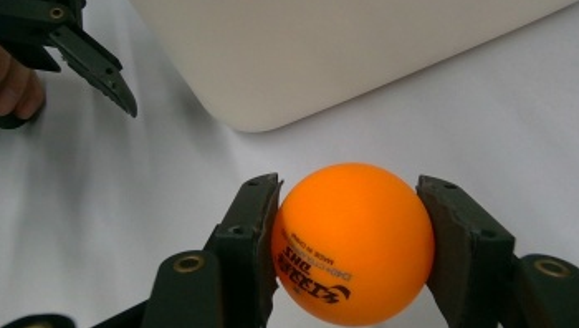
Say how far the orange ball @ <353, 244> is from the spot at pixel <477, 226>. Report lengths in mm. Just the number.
23

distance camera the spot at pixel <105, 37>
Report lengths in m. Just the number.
0.281

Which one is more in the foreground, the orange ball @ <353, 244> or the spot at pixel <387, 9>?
orange ball @ <353, 244>

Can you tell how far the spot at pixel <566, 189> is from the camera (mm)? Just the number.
153

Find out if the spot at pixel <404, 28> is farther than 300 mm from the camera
No.

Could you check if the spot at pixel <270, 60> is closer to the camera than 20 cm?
Yes.

